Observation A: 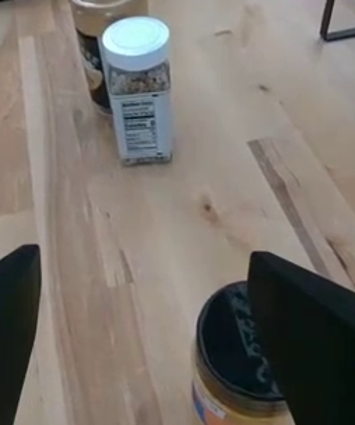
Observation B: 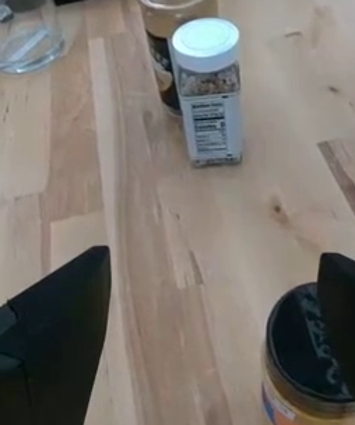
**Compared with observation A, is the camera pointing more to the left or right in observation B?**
left

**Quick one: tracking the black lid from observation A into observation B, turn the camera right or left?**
right

